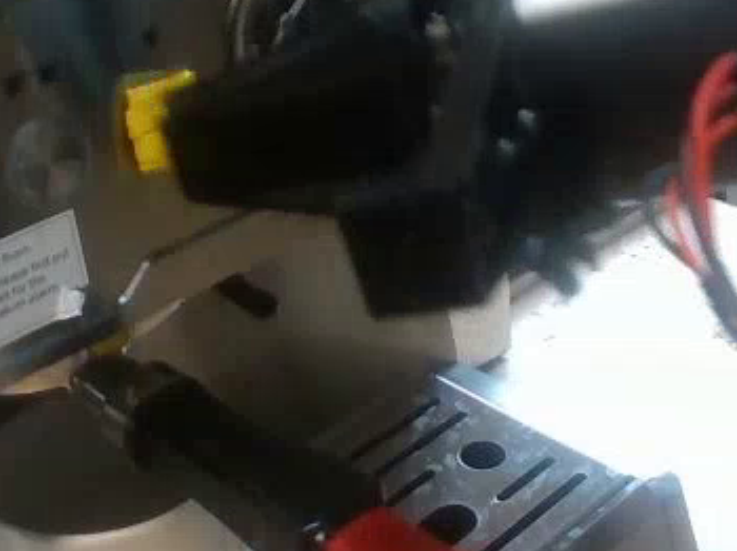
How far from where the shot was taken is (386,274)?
0.603 ft

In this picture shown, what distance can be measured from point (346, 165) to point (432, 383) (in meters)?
0.324

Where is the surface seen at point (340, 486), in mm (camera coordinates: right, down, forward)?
(-6, 48, 289)

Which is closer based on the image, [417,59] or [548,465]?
[417,59]

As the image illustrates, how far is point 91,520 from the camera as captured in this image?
0.358m

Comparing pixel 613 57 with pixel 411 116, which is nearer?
pixel 613 57

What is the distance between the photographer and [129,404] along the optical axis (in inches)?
12.83

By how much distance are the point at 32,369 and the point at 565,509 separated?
25.4 cm

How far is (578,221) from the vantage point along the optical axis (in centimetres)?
22.2

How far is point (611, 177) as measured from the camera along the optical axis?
21.8 cm

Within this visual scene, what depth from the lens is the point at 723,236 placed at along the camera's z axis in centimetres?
76.8

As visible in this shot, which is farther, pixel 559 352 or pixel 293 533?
pixel 559 352

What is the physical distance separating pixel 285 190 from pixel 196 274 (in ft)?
0.235

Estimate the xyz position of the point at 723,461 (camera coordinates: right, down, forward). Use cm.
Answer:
(16.3, 8.6, 59.1)

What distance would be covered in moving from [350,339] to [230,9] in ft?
0.801

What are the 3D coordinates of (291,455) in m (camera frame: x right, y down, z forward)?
(-0.018, 0.042, 0.299)

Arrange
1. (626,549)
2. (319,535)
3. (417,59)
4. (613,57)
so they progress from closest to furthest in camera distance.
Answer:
(613,57) → (417,59) → (319,535) → (626,549)

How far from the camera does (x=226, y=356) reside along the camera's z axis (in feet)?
1.563

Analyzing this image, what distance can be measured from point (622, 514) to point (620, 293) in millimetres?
255

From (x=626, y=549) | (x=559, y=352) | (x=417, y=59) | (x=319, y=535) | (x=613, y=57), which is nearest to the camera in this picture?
(x=613, y=57)

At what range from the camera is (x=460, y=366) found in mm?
582

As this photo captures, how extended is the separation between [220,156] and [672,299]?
0.498 metres

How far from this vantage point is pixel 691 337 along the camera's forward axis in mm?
680
